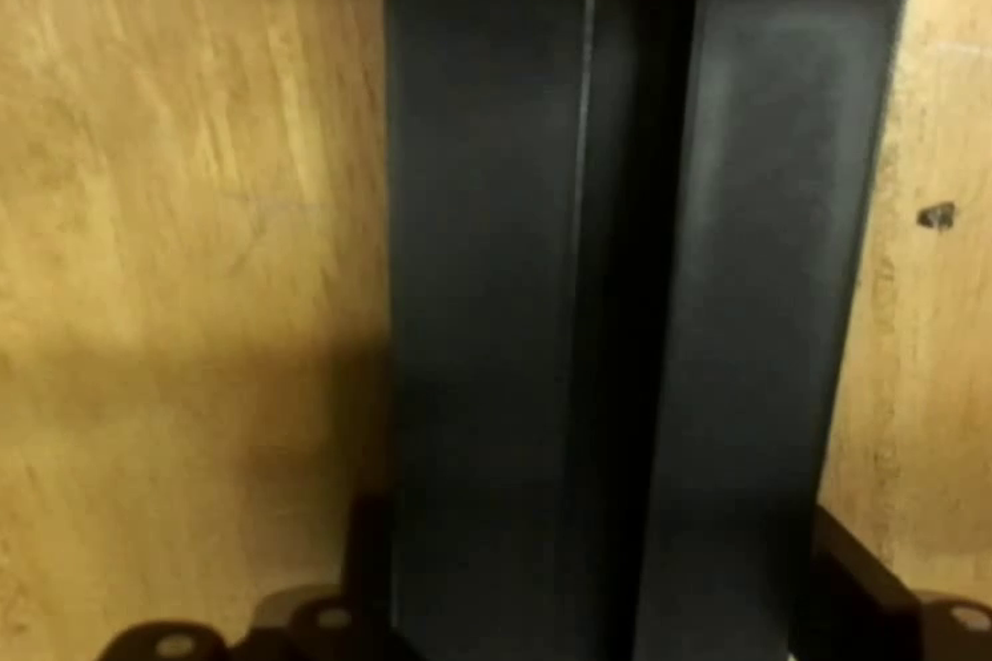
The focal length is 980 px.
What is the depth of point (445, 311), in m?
0.133
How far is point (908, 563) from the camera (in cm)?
17.4
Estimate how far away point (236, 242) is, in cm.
14.3
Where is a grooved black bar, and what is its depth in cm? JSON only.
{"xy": [792, 39], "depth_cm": 11.8}
